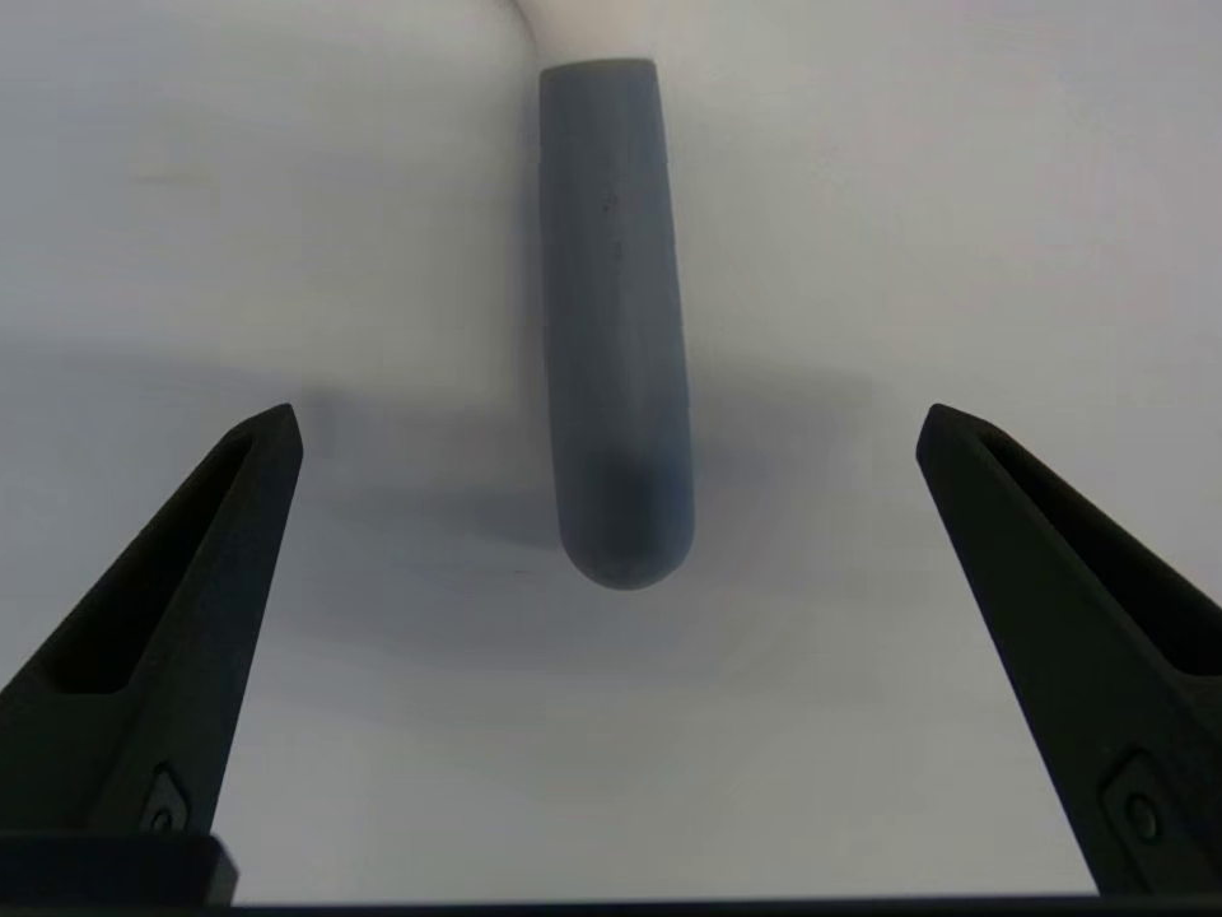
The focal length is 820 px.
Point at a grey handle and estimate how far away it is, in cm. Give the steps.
Position in the image: (616, 361)
Opposite edges: (593, 61), (632, 587)
Apparent size = √((632 - 593)² + (587 - 61)²) = 527 px
True size ≈ 8.5 cm
Depth = focal length · true size / apparent size = 820 · 8.5 / 527 = 13.2 cm
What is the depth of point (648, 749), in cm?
18.2
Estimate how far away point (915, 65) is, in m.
0.14
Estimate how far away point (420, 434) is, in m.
0.15
